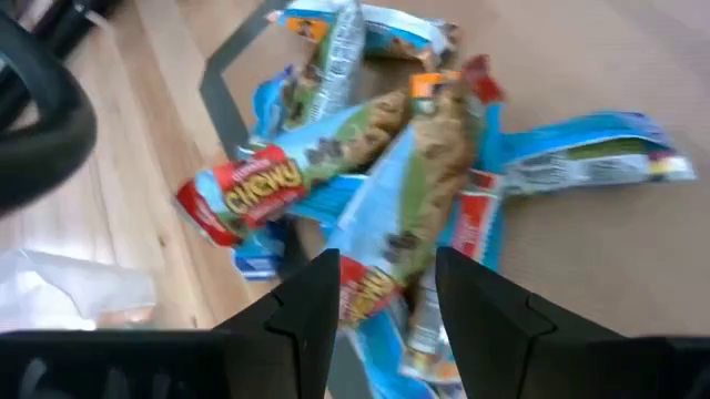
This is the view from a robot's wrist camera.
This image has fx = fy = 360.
### Distance from camera: which is greater, the green-and-red bar at [427, 177] or pixel [666, 53]? Tell me briefly.
Of the green-and-red bar at [427, 177] and pixel [666, 53], the camera is farther from pixel [666, 53].

### Say how far the green-and-red bar at [427, 177] is from pixel [521, 47]. Tell me briefly.
Between the green-and-red bar at [427, 177] and pixel [521, 47], the distance is 4 inches.

### Compute the norm of the vector from pixel [416, 344] to pixel [666, 53]. Tell me briefly.
Pixel [416, 344] and pixel [666, 53] sit about 7 inches from each other.

### Pixel [227, 175] from pixel [314, 274], distance? Tell me briefly.
The distance of pixel [227, 175] from pixel [314, 274] is about 3 inches.

